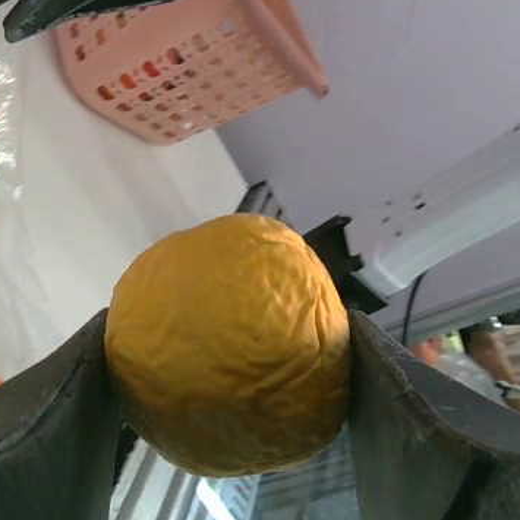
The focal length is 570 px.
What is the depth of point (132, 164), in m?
0.514
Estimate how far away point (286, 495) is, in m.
0.517
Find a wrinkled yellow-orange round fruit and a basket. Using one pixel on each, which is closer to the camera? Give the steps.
Wrinkled yellow-orange round fruit: at (227, 331), depth ~ 10.7 cm
Basket: at (175, 69), depth ~ 44.5 cm
Compare the depths: 10.7 < 44.5
Closer to the camera: wrinkled yellow-orange round fruit
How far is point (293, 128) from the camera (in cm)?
77.6
